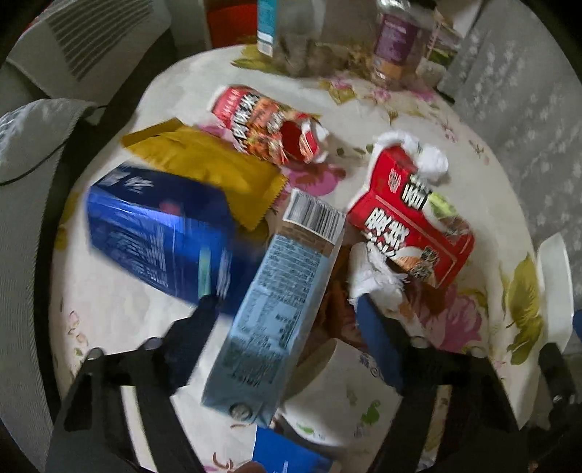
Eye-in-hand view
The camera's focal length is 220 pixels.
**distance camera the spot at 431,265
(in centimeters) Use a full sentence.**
The distance from the camera to the spot at 431,265 is 11.1 centimeters.

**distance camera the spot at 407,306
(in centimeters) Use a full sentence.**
The distance from the camera to the spot at 407,306 is 12.5 centimeters.

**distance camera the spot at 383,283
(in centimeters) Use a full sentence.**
The distance from the camera to the spot at 383,283 is 12.6 centimeters.

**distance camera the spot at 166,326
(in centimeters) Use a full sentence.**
The distance from the camera to the spot at 166,326 is 13.7 centimeters.

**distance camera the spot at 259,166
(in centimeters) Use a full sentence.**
The distance from the camera to the spot at 259,166 is 16.3 centimeters.

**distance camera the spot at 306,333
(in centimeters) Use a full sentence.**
The distance from the camera to the spot at 306,333 is 9.9 centimeters.

